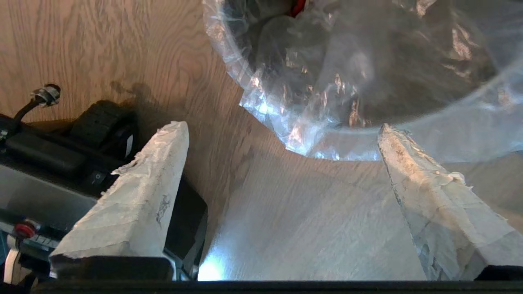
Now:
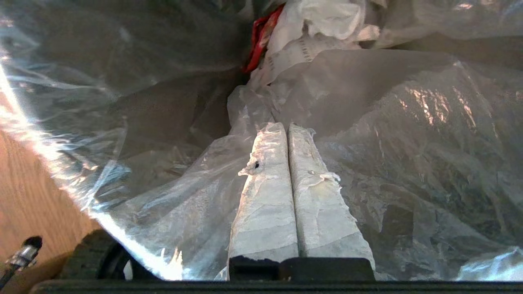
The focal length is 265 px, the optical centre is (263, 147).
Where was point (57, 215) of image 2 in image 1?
[70, 79]
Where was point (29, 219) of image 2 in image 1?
[42, 75]
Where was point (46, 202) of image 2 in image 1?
[63, 63]
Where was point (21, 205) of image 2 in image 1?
[38, 58]
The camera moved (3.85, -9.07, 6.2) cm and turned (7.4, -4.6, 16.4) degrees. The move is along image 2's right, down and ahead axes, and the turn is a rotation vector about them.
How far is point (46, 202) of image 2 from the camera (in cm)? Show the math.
In image 1: (63, 63)
Lens distortion: small
With the camera's turn undone = (63, 63) rotated by (-7.4, 4.6, -16.4) degrees = (88, 154)
Shift in y = 154 - 202 = -48 px
Pixels from centre = 154 - 147 = 7 px
Depth = (focal length × move down - pixels from centre × move ahead) / shift = (265 × (-9.07) - 7 × 6.2) / (-48) = (-2403.55 - 43.4) / (-48) = -2446.95 / (-48) = 51.0 cm
